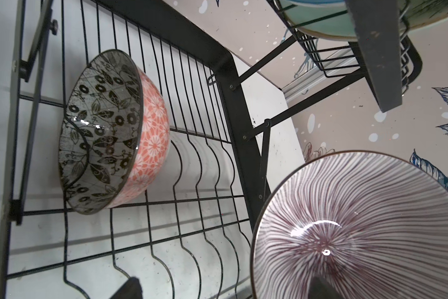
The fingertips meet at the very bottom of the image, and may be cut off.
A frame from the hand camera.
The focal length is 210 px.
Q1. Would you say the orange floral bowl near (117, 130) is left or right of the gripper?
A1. From what I can see, left.

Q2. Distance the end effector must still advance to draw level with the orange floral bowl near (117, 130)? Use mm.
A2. That'd be 143 mm.

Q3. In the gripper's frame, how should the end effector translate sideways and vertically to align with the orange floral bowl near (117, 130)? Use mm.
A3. Move the gripper 105 mm left and 21 mm up.

